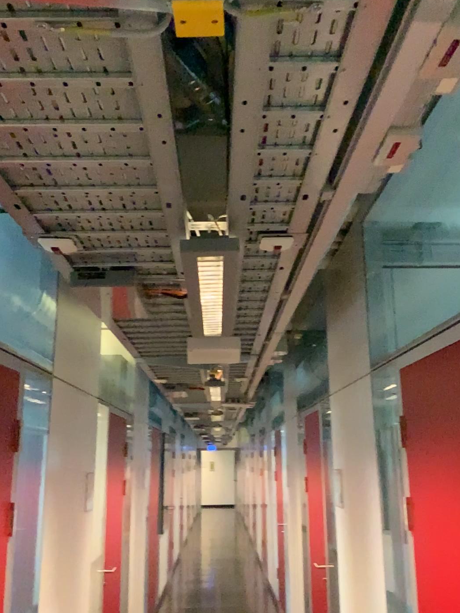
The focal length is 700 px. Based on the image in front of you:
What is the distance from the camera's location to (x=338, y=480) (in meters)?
4.09

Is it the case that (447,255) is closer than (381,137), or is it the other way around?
(381,137)

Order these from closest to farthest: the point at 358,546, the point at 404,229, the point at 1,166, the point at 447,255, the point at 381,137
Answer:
the point at 381,137
the point at 1,166
the point at 358,546
the point at 404,229
the point at 447,255

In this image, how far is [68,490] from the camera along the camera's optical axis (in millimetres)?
3506

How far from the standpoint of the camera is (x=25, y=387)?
2753mm

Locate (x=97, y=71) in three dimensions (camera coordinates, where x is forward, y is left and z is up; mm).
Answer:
(1059, 202, 359)

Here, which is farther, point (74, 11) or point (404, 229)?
point (404, 229)

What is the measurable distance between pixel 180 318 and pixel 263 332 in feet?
1.40

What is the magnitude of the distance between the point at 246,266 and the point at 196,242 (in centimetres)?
40

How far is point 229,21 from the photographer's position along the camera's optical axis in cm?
99

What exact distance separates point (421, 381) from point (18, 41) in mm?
1997

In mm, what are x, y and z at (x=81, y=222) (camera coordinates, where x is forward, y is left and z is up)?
(1710, 362, 204)

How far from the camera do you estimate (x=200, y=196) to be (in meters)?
3.57

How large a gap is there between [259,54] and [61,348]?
2.65 meters

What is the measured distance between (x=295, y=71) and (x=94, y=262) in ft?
3.68

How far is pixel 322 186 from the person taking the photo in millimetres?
1505

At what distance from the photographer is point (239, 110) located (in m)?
1.18

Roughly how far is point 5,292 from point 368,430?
1914 mm

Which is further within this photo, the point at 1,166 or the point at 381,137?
the point at 1,166

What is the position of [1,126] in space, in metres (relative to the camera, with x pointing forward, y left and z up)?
(1.22, 0.40, 0.31)

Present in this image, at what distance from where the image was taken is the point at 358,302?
359 centimetres

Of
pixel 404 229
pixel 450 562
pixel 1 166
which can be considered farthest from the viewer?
pixel 404 229

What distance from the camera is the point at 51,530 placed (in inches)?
126
